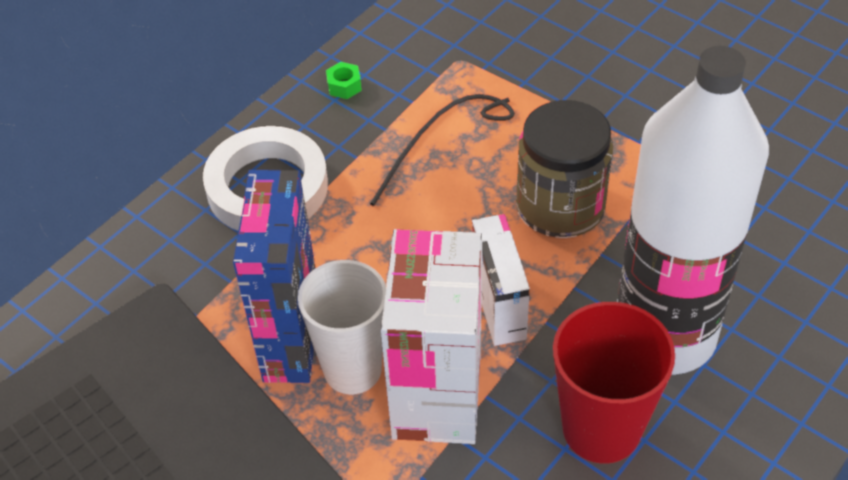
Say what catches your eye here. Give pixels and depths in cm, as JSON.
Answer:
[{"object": "nut", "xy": [343, 74], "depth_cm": 125.4}]

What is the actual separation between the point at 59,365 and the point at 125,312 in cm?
7.1

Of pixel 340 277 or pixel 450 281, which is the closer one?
pixel 450 281

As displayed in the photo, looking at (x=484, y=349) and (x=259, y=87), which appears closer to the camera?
(x=484, y=349)

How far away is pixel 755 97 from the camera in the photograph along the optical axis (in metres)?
1.226

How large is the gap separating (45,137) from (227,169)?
4.233ft

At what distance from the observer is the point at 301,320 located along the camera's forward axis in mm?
979

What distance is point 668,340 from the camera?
3.000 feet

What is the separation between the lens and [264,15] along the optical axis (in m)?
2.532

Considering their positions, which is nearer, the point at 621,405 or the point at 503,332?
the point at 621,405

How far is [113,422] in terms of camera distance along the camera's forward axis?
100.1 centimetres

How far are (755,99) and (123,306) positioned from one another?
2.091 ft

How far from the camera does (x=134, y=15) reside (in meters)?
2.545

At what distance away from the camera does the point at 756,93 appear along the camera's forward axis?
122.9 centimetres

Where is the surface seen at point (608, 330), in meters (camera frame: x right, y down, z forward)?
(0.142, 0.070, 0.956)

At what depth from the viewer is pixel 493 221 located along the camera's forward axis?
104.0 centimetres

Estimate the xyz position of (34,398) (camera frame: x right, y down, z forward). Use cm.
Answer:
(-32.0, 13.0, 101.9)

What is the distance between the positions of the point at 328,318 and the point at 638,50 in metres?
0.472
